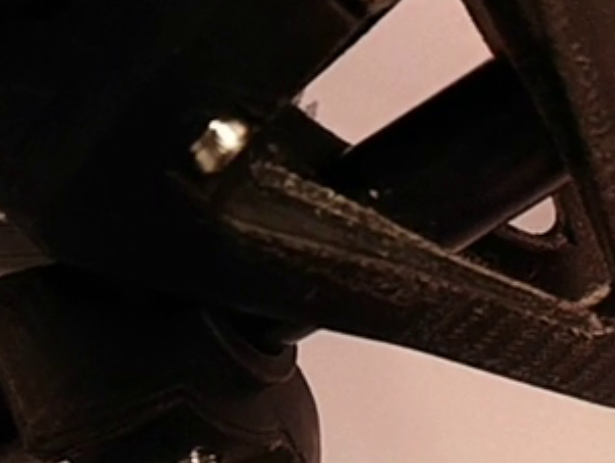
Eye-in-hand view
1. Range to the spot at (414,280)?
7.1 cm from the camera.
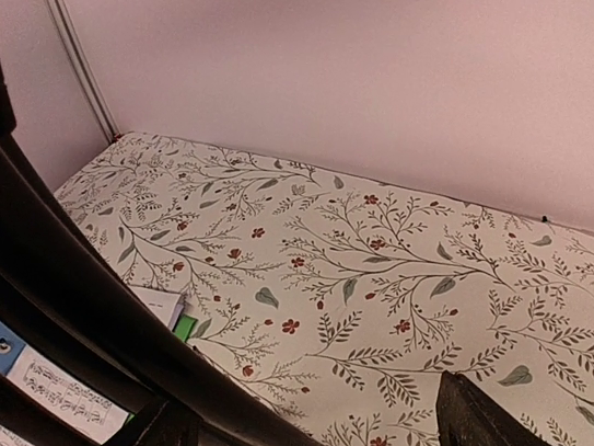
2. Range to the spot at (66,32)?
62.5 cm from the camera.
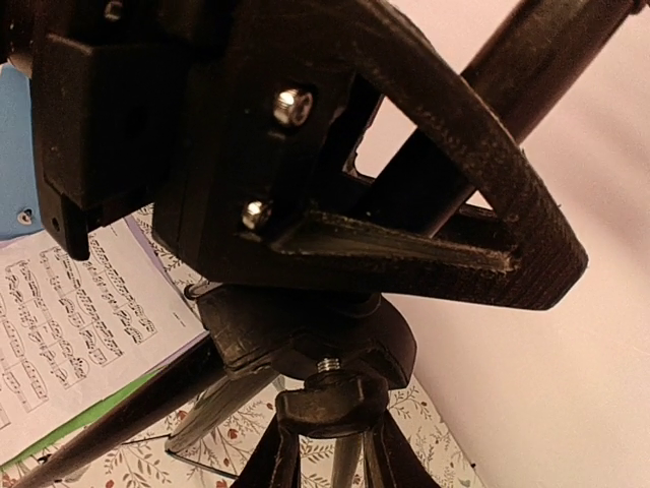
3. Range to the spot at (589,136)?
30.7 cm from the camera.
